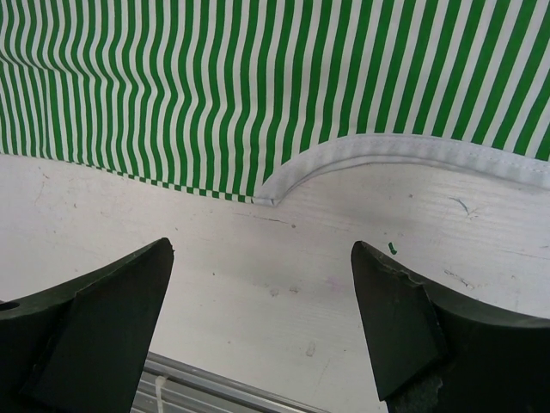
The striped cloth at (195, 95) lies roughly 11.3 cm from the fingertips.
